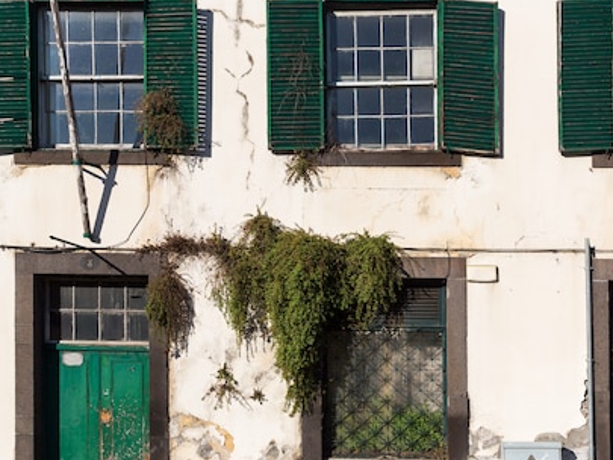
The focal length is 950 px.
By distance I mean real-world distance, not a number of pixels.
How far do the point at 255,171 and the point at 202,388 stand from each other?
2195mm

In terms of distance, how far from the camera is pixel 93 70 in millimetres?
9683

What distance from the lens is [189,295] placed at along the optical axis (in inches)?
373

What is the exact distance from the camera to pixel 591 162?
922 cm

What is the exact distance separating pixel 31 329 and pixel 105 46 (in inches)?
115

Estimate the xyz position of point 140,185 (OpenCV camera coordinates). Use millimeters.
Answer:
(-1645, -442, 9517)

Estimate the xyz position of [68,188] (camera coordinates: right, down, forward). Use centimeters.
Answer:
(-235, -41, 955)

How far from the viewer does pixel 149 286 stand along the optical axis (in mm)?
9454

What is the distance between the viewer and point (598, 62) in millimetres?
9159

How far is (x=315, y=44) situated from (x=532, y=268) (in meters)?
3.05

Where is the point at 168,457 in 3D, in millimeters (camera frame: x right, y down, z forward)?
(-1346, 2231, 9413)

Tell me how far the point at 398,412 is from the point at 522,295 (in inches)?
66.5

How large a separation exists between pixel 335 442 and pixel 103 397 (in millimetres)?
2370

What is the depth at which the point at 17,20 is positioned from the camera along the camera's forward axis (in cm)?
952

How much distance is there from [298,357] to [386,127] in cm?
245

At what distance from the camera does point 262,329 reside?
9415mm

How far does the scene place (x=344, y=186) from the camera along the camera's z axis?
370 inches

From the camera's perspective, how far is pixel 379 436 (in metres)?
9.45
